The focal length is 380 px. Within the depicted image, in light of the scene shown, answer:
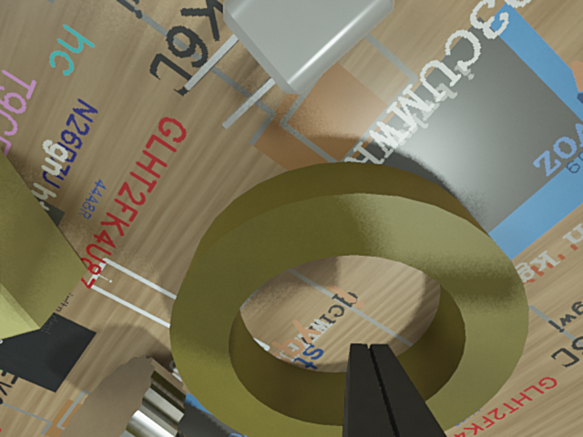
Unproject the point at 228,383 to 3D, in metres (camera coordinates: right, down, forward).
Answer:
(-0.022, 0.057, 0.131)

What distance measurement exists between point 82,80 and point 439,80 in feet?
0.33

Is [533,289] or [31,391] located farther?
[31,391]

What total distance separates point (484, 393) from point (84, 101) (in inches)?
6.29

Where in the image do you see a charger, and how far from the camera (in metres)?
(294, 38), 0.079 metres

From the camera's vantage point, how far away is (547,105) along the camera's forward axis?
109 mm

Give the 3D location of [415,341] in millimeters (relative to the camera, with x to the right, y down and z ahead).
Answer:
(50, 50, 153)

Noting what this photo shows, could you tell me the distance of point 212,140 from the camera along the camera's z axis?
11.5 centimetres

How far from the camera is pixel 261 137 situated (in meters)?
0.11

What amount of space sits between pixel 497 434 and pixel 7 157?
232mm

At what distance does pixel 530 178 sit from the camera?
0.392 ft

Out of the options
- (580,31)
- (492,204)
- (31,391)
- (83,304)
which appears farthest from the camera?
(31,391)

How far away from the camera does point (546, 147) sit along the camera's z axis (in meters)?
0.11

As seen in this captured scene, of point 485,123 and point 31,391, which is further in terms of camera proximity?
point 31,391

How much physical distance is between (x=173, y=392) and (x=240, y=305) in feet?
0.19

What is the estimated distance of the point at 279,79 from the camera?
8.3 cm

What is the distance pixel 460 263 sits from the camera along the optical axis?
10.6 cm

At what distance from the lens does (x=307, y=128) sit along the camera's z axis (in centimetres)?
11.3
